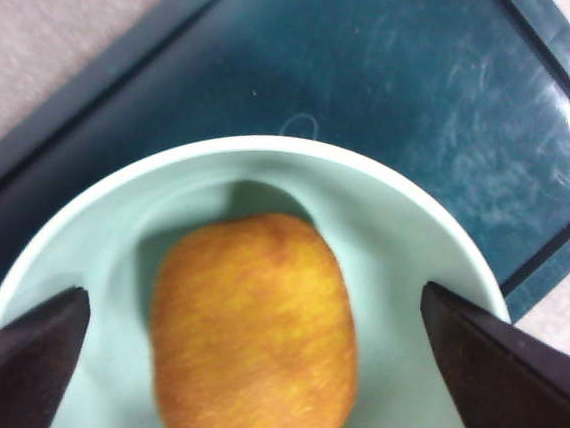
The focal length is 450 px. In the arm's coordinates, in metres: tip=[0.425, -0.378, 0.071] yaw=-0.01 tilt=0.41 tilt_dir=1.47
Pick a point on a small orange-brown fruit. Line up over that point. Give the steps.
Small orange-brown fruit: at (253, 327)
Where the gripper would land: (261, 297)
Gap right in the picture ≈ -0.003 m
Gap up in the picture ≈ -0.005 m
Picture right, in the arm's axes = (cos(yaw), sin(yaw)) = (cos(-0.01), sin(-0.01)) = (1.000, -0.010)
Picture up, in the arm's axes = (-sin(yaw), cos(yaw)) = (0.010, 1.000)
Move = gap right * picture right + gap up * picture up = -0.003 * (1.000, -0.010) + (-0.005) * (0.010, 1.000) = (-0.003, -0.005) m
Goal = tip + move = (0.425, -0.378) + (-0.003, -0.005) = (0.422, -0.383) m
Length of the move = sqrt((-0.003)^2 + (-0.005)^2) = 0.006 m
Lined up to begin with (within 0.02 m)? 0.006 < 0.02, so yes
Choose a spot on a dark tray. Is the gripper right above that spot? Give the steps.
Dark tray: at (420, 58)
Where the gripper would land: (261, 297)
Gap right in the picture ≈ 0.058 m
Gap up in the picture ≈ 0.078 m
Picture right, in the arm's axes = (cos(yaw), sin(yaw)) = (cos(-0.01), sin(-0.01)) = (1.000, -0.010)
Picture up, in the arm's axes = (-sin(yaw), cos(yaw)) = (0.010, 1.000)
Move = gap right * picture right + gap up * picture up = 0.058 * (1.000, -0.010) + 0.078 * (0.010, 1.000) = (0.059, 0.077) m
Goal = tip + move = (0.425, -0.378) + (0.059, 0.077) = (0.484, -0.301) m
Length of the move = sqrt(0.059^2 + 0.077^2) = 0.097 m
Lined up (within 0.02 m)? 0.097 >= 0.02, so no
